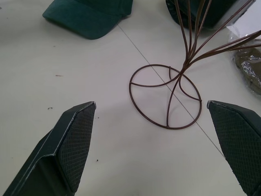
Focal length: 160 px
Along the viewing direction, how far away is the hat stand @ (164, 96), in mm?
322mm
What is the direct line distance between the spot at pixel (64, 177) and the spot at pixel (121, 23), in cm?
42.1cm
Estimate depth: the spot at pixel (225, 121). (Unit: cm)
8.3cm
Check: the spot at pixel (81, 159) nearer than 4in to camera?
yes
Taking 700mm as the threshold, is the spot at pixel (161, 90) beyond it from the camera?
no
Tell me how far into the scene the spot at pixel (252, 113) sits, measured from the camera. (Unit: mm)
72mm
